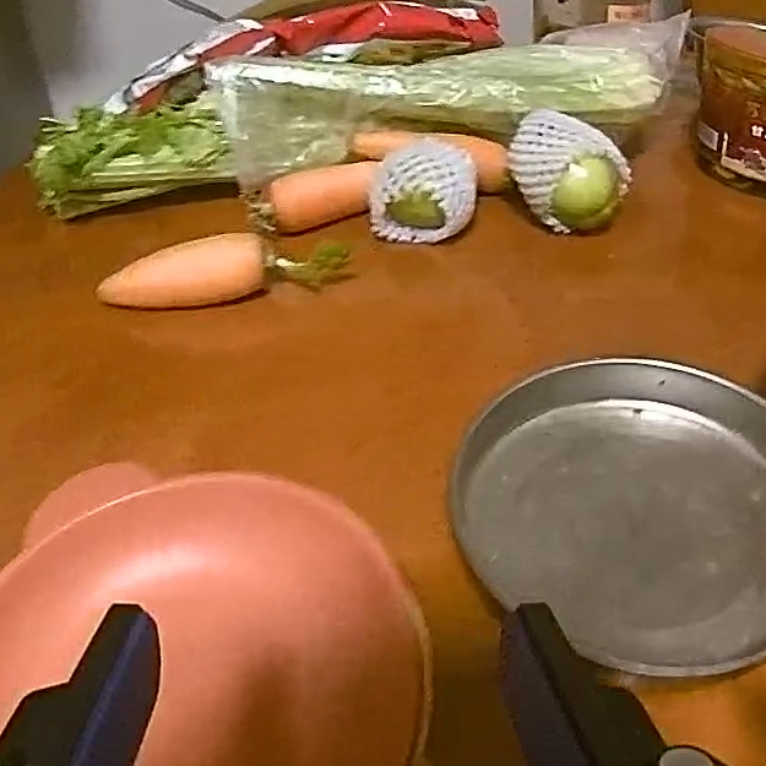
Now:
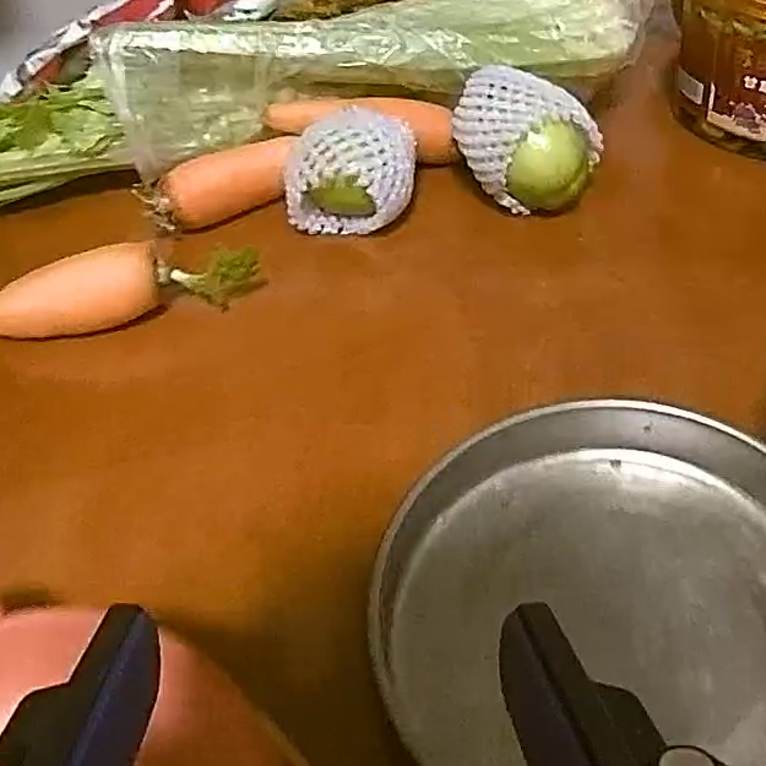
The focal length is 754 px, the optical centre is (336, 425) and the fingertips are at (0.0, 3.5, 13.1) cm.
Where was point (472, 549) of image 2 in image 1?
[520, 469]
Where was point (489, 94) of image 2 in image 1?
[539, 132]
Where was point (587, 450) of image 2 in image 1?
[613, 400]
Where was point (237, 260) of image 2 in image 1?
[334, 250]
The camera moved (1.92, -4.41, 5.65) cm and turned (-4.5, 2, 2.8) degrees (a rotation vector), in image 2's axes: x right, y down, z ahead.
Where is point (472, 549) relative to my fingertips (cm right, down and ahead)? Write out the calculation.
In image 1: (520, 469)
Lens distortion: small
With the camera's turn undone = (520, 469) rotated by (4.5, -2, -2.8) degrees = (493, 401)
Shift in y = 401 - 549 = -148 px
Pixels from centre = 401 - 425 = -24 px
Depth = (focal length * move down - pixels from centre * move ahead) / shift = (754 * (-4.41) - (-24) * 5.65) / (-148) = (-3325.14 - (-135.6)) / (-148) = -3189.54 / (-148) = 21.6 cm
Right of the camera = (x - centre x) * depth / focal length = (472 - 336) * 21.6 / 754 = 3.9 cm
Down from the camera = (y - centre y) * depth / focal length = (549 - 425) * 21.6 / 754 = 3.6 cm
Offset = (right, down, depth) - fingertips = (3.9, 3.6, 21.6) - (0.0, 3.5, 13.1) = (3.9, 0.1, 8.5) cm
Is that point where the fingertips would close? no
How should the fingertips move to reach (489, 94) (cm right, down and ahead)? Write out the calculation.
In image 1: (539, 132)
Lens distortion: too large to triangulate
Depth: about 29.8 cm
Right of the camera: about 6.6 cm
Down from the camera: about -14.2 cm
Offset = (right, down, depth) - fingertips = (6.6, -14.2, 29.8) - (0.0, 3.5, 13.1) = (6.6, -17.7, 16.7) cm
Is that point where the fingertips would close? no
